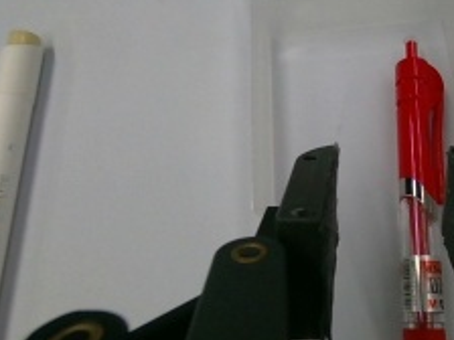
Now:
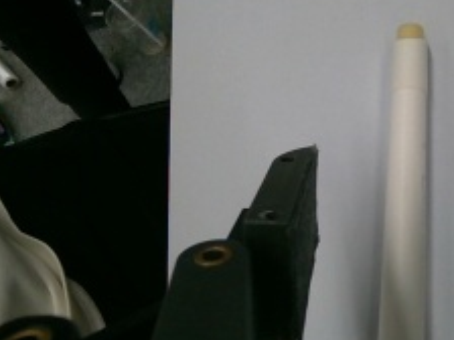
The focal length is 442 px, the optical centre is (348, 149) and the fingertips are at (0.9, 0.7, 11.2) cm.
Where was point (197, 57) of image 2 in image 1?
out of view
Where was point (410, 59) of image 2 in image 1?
[8, 66]
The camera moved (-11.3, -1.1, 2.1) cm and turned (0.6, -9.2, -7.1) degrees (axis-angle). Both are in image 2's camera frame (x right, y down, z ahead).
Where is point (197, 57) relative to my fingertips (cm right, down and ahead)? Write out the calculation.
Same point in image 1: out of view, so can't triangulate
Estimated depth ≈ 18.5 cm
Right of the camera = (x - centre x) × depth / focal length = (197 - 348) × 18.5 / 442 = -6.3 cm
Down from the camera = (y - centre y) × depth / focal length = (57 - 149) × 18.5 / 442 = -3.9 cm
From the fingertips = (right, down, depth) - fingertips = (-6.3, -3.9, 18.5) - (0.9, 0.7, 11.2) = (-7.2, -4.6, 7.3) cm
Would the fingertips close on that exact spot? no
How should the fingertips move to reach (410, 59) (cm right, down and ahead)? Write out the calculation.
Same point in image 1: (8, 66)
Lens distortion: small
Corrected for the turn = (8, 66) rotated by (-0.6, 9.2, 7.1) degrees = (121, 45)
Parallax in x = 121 - 410 = -289 px
Pixels from centre = 121 - 348 = -227 px
Depth = (focal length × move right - pixels from centre × move ahead) / parallax = (442 × (-11.3) - (-227) × 2.1) / (-289) = (-4994.6 - (-476.7)) / (-289) = -4517.9 / (-289) = 15.6 cm
Right of the camera = (x - centre x) × depth / focal length = (410 - 348) × 15.6 / 442 = 2.2 cm
Down from the camera = (y - centre y) × depth / focal length = (59 - 149) × 15.6 / 442 = -3.2 cm
From the fingertips = (right, down, depth) - fingertips = (2.2, -3.2, 15.6) - (0.9, 0.7, 11.2) = (1.3, -3.9, 4.4) cm
Would the fingertips close on that exact spot? no
